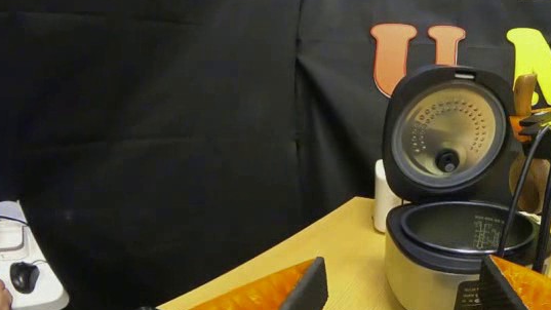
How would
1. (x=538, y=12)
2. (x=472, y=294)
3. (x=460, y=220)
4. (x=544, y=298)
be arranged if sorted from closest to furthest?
(x=544, y=298) → (x=472, y=294) → (x=460, y=220) → (x=538, y=12)

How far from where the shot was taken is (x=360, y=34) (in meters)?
0.999

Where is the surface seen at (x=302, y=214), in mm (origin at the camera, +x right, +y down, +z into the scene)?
(87, 243, 1191)

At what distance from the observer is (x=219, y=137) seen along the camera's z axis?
3.209 feet

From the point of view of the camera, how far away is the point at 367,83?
995mm

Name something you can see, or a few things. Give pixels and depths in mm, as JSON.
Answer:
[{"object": "rice cooker", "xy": [453, 266], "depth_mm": 309}, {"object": "white container", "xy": [381, 195], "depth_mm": 698}]

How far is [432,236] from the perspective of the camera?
1.534 feet

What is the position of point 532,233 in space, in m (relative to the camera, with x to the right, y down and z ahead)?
(0.319, 0.133, 0.322)

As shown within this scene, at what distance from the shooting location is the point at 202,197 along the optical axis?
3.190 feet

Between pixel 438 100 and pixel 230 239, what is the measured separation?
811 mm

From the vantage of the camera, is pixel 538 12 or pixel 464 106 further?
pixel 538 12

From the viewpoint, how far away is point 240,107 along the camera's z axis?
100.4 cm

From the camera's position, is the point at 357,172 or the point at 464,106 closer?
the point at 464,106

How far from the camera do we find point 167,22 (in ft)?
2.647

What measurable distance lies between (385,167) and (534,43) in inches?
29.19

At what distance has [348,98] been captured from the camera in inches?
40.39

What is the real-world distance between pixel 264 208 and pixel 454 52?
2.775 ft

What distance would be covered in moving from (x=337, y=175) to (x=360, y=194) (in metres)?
0.108
